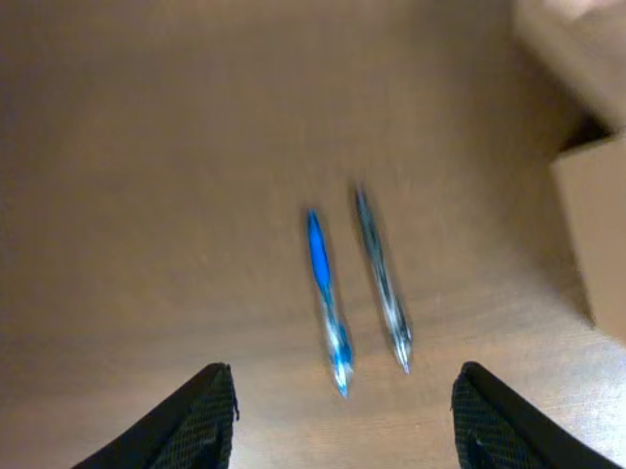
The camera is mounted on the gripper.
Input: How far from the camera would you say pixel (390, 408) is?
[a] 217.1 centimeters
[b] 115.7 centimeters
[c] 61.7 centimeters
[d] 32.9 centimeters
Output: [d]
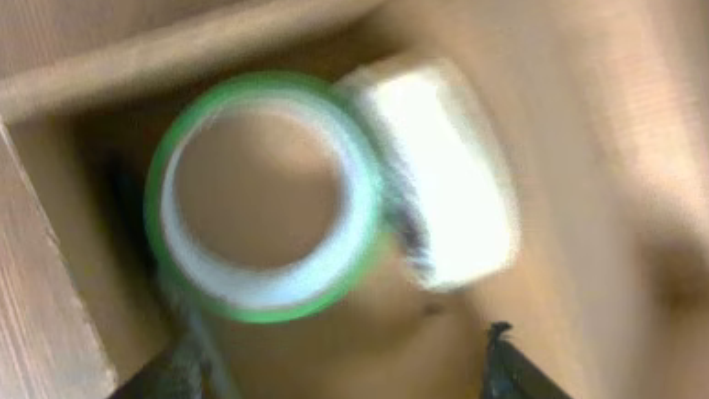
Input: How far from the camera would you say pixel (116, 176) is?
[a] 26.4 centimeters
[b] 16.9 centimeters
Output: [a]
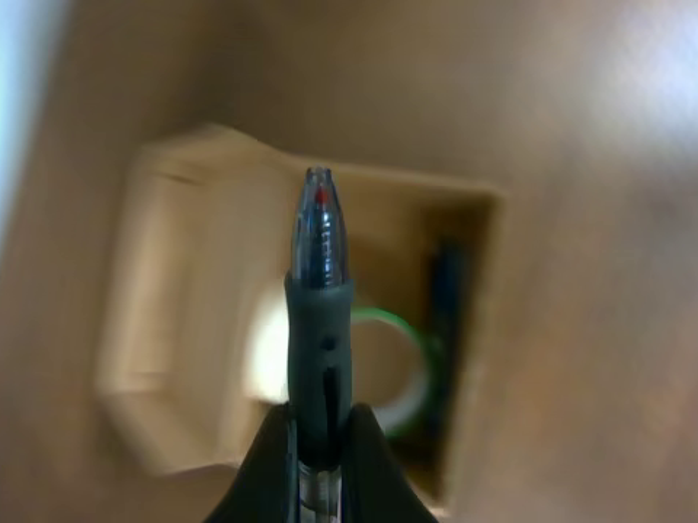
Input: How far from the camera would you say pixel (466, 103) is?
[a] 20.7 centimeters
[b] 38.5 centimeters
Output: [b]
